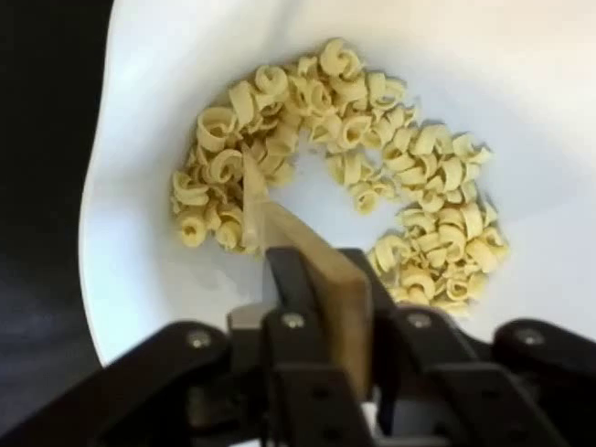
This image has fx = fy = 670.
Prompt: is there a light wooden utensil here
Response: Yes.

